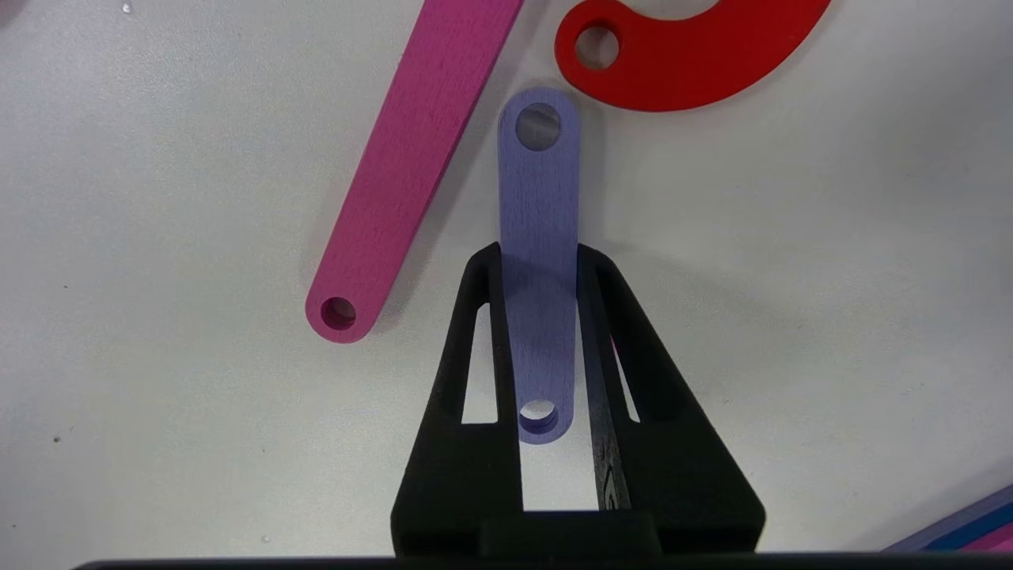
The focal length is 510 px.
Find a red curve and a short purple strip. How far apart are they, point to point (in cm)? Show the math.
Red curve: pixel (688, 62), depth ≈ 10.7 cm
Short purple strip: pixel (538, 183), depth ≈ 11.0 cm
Offset in the image plane ≈ 4.0 cm
Depth offset = 11.0 − 10.7 = 0.3 cm
Distance = √(offset in the image plane² + depth offset²) = √(4.0² + 0.3²) = 4.0 cm
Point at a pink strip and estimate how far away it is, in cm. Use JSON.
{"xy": [413, 165], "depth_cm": 11.9}
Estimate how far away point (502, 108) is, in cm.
11.8
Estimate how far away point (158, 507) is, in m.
0.162
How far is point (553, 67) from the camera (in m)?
0.115
